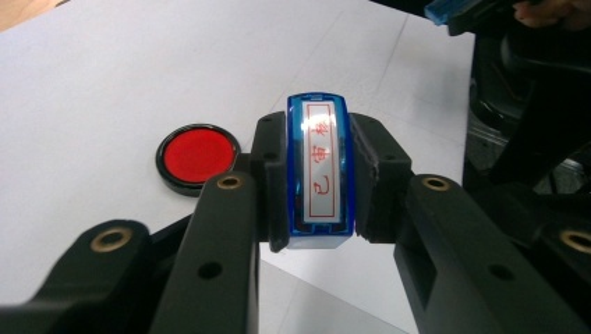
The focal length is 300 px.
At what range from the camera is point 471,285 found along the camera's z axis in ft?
0.167

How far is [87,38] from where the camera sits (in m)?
0.335

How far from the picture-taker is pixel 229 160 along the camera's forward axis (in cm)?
25.2

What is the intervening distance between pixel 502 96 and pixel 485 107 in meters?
0.055

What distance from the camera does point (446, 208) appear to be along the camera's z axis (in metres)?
0.070

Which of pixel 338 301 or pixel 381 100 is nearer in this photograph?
pixel 338 301

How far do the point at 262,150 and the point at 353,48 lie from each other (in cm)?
35.2

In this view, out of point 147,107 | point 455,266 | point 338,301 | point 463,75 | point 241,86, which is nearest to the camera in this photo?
point 455,266

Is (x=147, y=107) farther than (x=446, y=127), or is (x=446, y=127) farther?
(x=446, y=127)

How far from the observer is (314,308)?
20.6 centimetres

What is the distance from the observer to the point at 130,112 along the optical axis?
28.3 centimetres

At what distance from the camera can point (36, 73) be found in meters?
0.295

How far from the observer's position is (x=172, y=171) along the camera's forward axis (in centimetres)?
23.8

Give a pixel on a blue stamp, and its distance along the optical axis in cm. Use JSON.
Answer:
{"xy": [319, 163], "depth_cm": 10.3}

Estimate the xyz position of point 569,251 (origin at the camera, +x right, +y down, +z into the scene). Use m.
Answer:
(0.055, 0.017, 0.060)

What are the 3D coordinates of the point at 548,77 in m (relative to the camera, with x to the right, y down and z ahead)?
(0.262, -0.093, 0.311)

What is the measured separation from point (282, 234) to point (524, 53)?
1.132ft
